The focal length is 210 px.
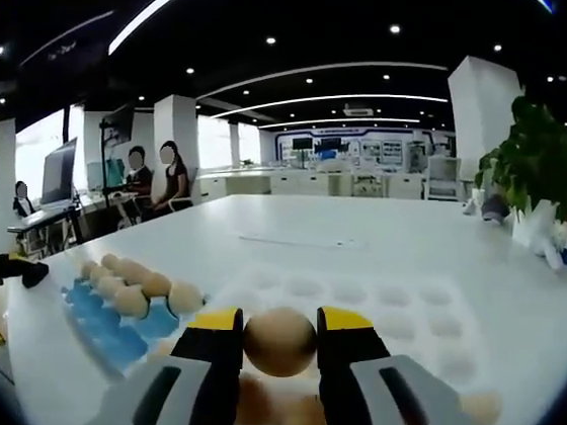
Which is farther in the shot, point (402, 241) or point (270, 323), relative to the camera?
point (402, 241)

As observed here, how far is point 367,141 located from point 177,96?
4.984 metres

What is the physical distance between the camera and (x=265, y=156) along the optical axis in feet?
20.702

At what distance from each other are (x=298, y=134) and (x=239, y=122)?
1.849m

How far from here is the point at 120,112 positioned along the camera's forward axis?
130.3 cm

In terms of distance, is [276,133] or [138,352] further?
[276,133]

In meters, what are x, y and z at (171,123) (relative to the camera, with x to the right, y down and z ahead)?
(-2.384, -1.887, 3.837)

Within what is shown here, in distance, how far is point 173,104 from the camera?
3.736 m

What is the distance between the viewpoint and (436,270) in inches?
11.49

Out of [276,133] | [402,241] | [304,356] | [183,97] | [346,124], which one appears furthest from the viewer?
[276,133]

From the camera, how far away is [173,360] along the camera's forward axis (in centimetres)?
5.2

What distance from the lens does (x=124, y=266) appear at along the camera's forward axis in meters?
0.245

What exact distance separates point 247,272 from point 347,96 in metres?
5.649

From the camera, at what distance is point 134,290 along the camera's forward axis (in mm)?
187

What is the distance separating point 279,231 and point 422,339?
458 millimetres

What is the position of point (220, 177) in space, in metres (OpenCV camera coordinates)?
(-1.024, -0.564, 3.333)

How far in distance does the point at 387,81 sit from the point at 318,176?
3.276m

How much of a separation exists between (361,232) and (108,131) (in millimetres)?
2130

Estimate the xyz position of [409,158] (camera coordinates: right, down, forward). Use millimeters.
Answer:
(1953, -828, 2825)

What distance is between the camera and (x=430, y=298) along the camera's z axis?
19.0 centimetres

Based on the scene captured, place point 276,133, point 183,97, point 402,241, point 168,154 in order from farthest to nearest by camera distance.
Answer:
point 276,133
point 183,97
point 168,154
point 402,241

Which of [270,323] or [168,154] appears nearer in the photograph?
[270,323]

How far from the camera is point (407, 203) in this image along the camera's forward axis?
81.4cm
